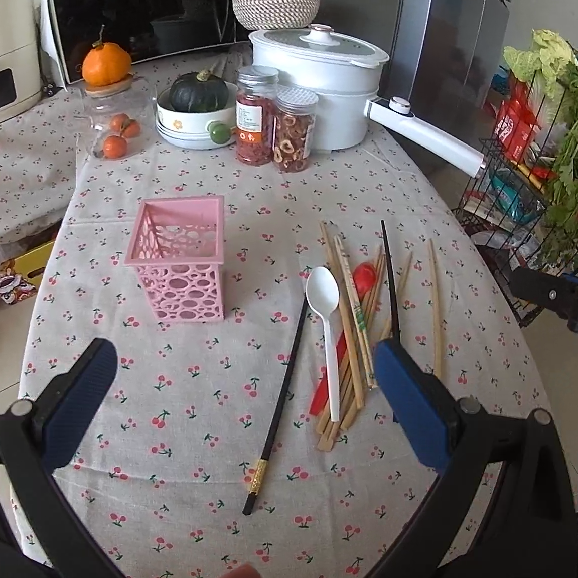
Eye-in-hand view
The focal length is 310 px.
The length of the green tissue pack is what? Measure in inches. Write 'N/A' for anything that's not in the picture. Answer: N/A
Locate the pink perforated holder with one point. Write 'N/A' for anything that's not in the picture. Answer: x=181, y=265
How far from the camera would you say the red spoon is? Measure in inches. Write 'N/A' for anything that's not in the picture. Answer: 12.8
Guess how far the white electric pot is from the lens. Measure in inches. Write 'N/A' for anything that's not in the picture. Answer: 15.4
